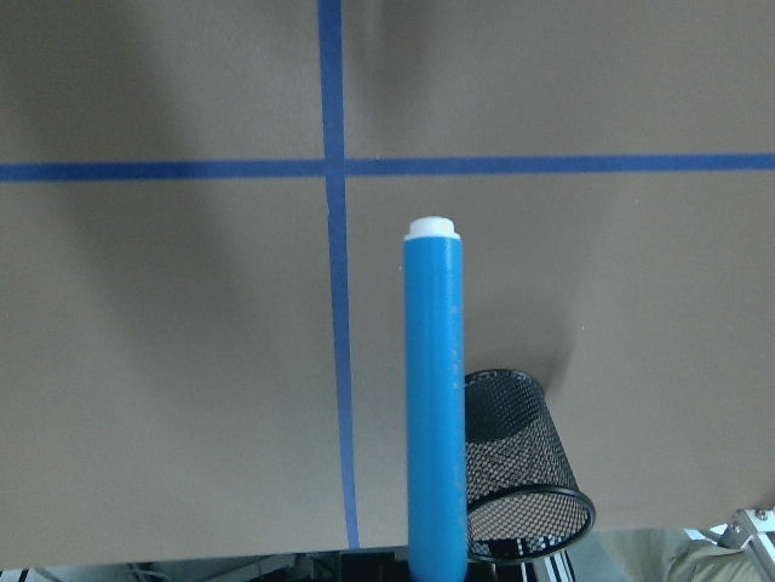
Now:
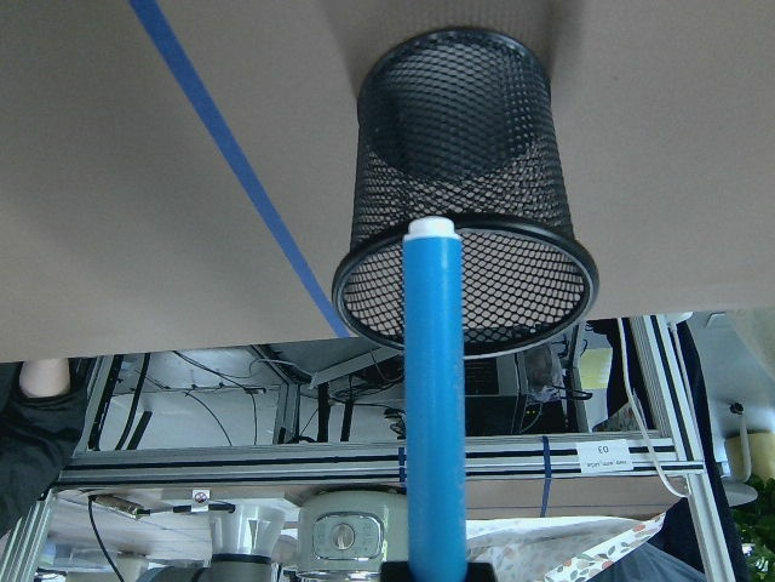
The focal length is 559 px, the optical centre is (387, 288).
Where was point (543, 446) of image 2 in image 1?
out of view
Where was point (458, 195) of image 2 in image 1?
[524, 469]
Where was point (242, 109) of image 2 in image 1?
[367, 396]
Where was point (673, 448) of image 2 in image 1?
out of view
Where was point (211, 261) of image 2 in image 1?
[283, 486]
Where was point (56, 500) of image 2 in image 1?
out of view
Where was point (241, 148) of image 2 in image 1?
[353, 416]
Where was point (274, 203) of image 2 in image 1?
[355, 449]
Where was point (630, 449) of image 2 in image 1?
out of view
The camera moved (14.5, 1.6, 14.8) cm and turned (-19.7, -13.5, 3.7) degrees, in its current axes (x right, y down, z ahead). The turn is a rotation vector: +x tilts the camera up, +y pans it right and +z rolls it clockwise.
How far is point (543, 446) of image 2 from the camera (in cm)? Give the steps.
Same point in image 1: out of view, so can't triangulate
Depth ≈ 92.6 cm
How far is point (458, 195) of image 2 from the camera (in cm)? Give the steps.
Same point in image 1: (524, 469)
Lens distortion: small
Corrected for the turn = (524, 469) rotated by (19.7, 13.5, -3.7) degrees = (671, 263)
Shift in x = 671 - 458 = 213 px
Pixels from centre = 671 - 387 = 284 px
Depth = (focal length · move right - pixels from centre · move ahead) / shift = (559 · 14.5 - 284 · 14.8) / 213 = (8105.5 - 4203.2) / 213 = 3902.3 / 213 = 18.3 cm
